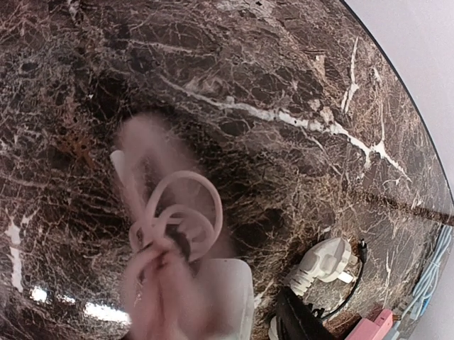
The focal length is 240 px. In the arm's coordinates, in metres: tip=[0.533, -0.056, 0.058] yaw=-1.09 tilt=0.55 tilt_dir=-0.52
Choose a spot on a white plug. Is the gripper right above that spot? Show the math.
White plug: pixel (325, 261)
Spot straight below the gripper: (199, 268)
Offset right in the picture ≈ 0.082 m
Offset up in the picture ≈ -0.015 m (as if seen from straight overhead; perspective puts the point's pixel above the landing spot)
Picture right, in the arm's axes = (cos(yaw), sin(yaw)) = (cos(-1.09), sin(-1.09)) = (0.462, -0.887)
Picture up, in the arm's axes = (-sin(yaw), cos(yaw)) = (0.887, 0.462)
Move = offset right * picture right + offset up * picture up = 0.082 * (0.462, -0.887) + (-0.015) * (0.887, 0.462) = (0.025, -0.080) m
Goal = tip + move = (0.533, -0.056) + (0.025, -0.080) = (0.558, -0.136) m
Distance to move = sqrt(0.025^2 + (-0.080)^2) = 0.084 m
Lined up (within 0.02 m)? 0.084 >= 0.02, so no
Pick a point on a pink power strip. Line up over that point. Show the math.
Pink power strip: pixel (367, 329)
Spot straight below the gripper: (199, 268)
Offset right in the picture ≈ 0.197 m
Offset up in the picture ≈ -0.156 m
Picture right, in the arm's axes = (cos(yaw), sin(yaw)) = (cos(-1.09), sin(-1.09)) = (0.462, -0.887)
Picture up, in the arm's axes = (-sin(yaw), cos(yaw)) = (0.887, 0.462)
Move = offset right * picture right + offset up * picture up = 0.197 * (0.462, -0.887) + (-0.156) * (0.887, 0.462) = (-0.047, -0.247) m
Goal = tip + move = (0.533, -0.056) + (-0.047, -0.247) = (0.486, -0.303) m
Distance to move = sqrt((-0.047)^2 + (-0.247)^2) = 0.251 m
Lined up before moving (within 0.02 m)? 0.251 >= 0.02, so no
